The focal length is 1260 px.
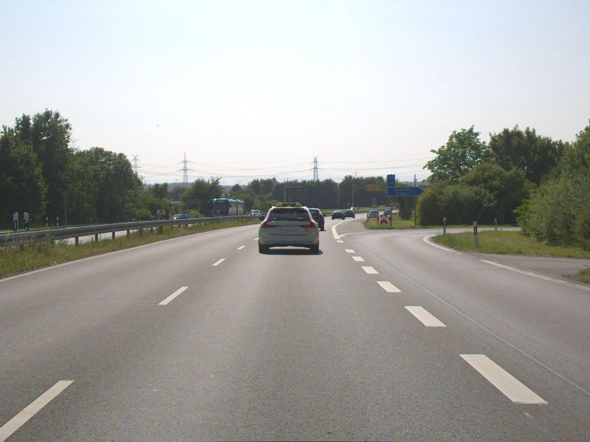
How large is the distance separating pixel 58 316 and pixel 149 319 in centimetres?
126

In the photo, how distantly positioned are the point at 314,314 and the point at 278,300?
224 cm

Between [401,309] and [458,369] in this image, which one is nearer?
[458,369]

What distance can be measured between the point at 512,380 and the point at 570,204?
4834 centimetres

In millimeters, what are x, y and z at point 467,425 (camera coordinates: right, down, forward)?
(1205, 1418, 8825)

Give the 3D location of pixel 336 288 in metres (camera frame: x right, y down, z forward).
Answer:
(0.74, 1.20, 22.66)

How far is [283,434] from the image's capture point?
27.5 feet

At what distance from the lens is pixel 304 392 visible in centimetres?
1028

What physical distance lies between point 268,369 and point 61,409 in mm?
2726

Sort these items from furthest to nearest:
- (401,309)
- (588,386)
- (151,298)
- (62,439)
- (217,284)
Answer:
(217,284)
(151,298)
(401,309)
(588,386)
(62,439)

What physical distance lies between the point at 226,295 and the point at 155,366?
8.61 metres

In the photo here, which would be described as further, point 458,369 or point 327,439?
point 458,369

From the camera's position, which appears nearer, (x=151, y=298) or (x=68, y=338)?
(x=68, y=338)

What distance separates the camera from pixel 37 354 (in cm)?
1257

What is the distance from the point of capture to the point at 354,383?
10.7m

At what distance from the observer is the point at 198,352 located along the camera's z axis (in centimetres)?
1290

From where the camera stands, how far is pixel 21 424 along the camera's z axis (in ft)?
28.3

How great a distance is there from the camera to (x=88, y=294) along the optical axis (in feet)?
68.1

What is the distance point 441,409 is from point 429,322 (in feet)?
23.1

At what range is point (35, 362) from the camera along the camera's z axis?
1190 cm

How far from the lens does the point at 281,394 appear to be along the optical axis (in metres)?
10.1

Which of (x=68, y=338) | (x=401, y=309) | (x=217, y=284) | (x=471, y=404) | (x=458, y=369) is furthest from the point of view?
(x=217, y=284)

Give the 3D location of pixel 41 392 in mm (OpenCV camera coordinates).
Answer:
(-2053, 1380, 10234)
